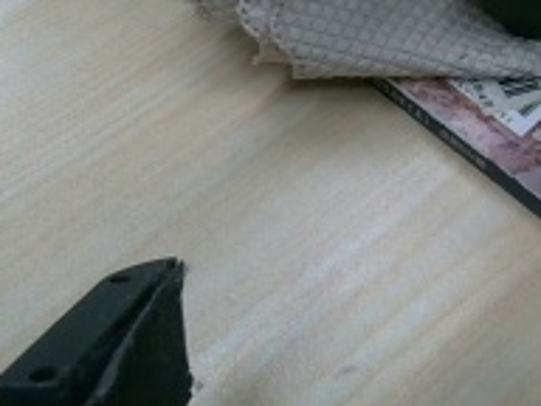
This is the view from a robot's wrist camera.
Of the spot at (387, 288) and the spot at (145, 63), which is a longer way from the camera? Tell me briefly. The farther one is the spot at (145, 63).
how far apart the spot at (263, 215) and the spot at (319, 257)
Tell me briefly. approx 1.6 centimetres
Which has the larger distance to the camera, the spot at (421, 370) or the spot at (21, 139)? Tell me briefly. The spot at (21, 139), it's more distant.
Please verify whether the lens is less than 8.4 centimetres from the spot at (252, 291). no
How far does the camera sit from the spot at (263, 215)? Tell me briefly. Roughly 13.7 centimetres from the viewpoint.
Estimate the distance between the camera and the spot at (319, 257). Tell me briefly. 13.0 centimetres from the camera.
